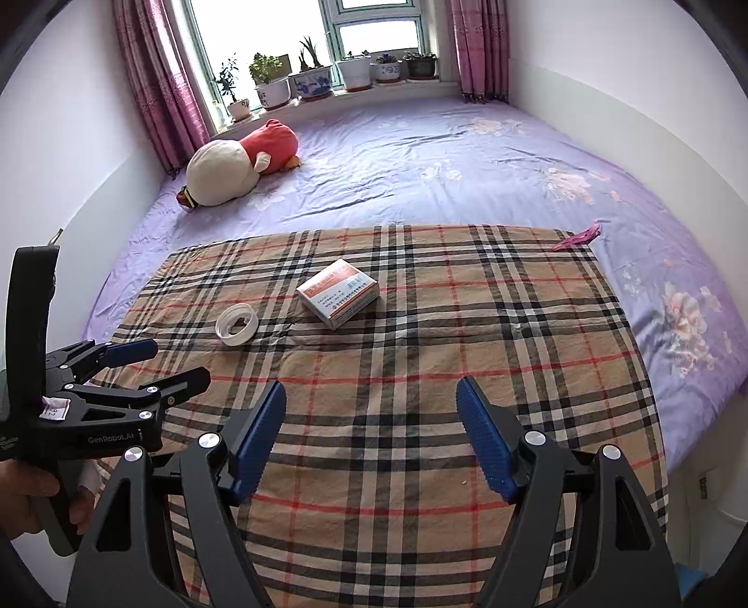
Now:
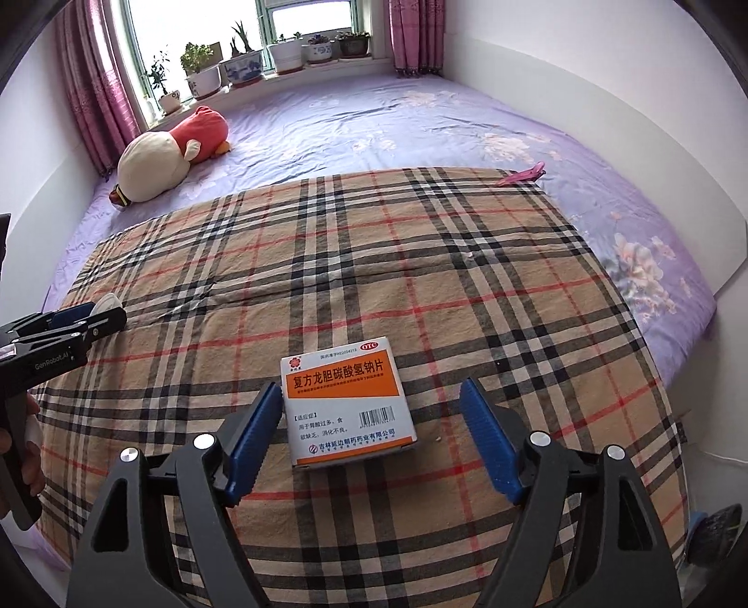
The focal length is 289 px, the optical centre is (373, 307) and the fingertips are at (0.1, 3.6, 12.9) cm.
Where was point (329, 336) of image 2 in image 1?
[391, 389]
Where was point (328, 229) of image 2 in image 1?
[398, 286]
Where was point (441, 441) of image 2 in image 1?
[466, 484]
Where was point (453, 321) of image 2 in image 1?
[494, 387]
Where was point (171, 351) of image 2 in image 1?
[250, 379]
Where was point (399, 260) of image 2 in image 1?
[456, 327]
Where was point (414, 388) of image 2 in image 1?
[453, 440]
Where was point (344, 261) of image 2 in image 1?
[410, 322]
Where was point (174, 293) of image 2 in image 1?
[253, 325]
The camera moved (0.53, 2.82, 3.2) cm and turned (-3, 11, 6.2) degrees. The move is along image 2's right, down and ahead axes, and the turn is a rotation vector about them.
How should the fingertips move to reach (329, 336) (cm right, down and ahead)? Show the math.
Same point in image 1: (391, 389)
Lens distortion: small
Corrected for the turn = (391, 389) rotated by (3, -11, -6.2) degrees = (343, 374)
Shift in y = 374 - 336 = 38 px
Pixels from centre = 374 - 307 = 67 px
Depth = (focal length × move down - pixels from centre × move ahead) / shift = (289 × 2.82 - 67 × 3.2) / 38 = (814.98 - 214.4) / 38 = 600.58 / 38 = 15.8 cm
Right of the camera = (x - centre x) × depth / focal length = (329 - 373) × 15.8 / 289 = -2.4 cm
Down from the camera = (y - centre y) × depth / focal length = (336 - 307) × 15.8 / 289 = 1.6 cm
From the fingertips = (right, down, depth) - fingertips = (-2.4, 1.6, 15.8) - (0.1, 3.6, 12.9) = (-2.5, -2.0, 2.9) cm
Is that point where the fingertips would close? no
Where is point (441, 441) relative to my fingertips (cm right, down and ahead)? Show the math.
Same point in image 1: (466, 484)
Lens distortion: too large to triangulate
Estimated depth ≈ 11.3 cm
Right of the camera ≈ 3.0 cm
Down from the camera ≈ 5.8 cm
From the fingertips = (right, down, depth) - fingertips = (3.0, 5.8, 11.3) - (0.1, 3.6, 12.9) = (2.9, 2.2, -1.6) cm
Is that point where the fingertips would close? maybe
